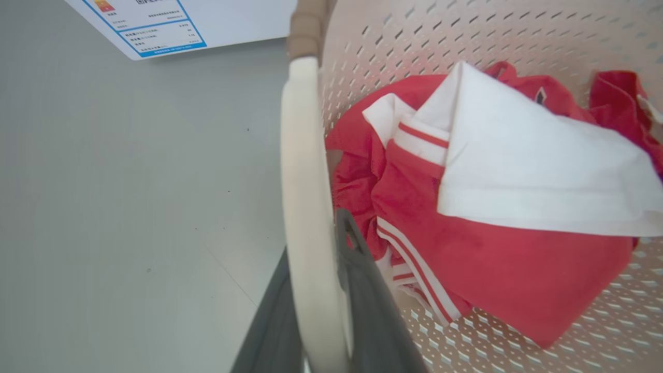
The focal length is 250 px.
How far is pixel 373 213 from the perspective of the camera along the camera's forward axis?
18.2 centimetres
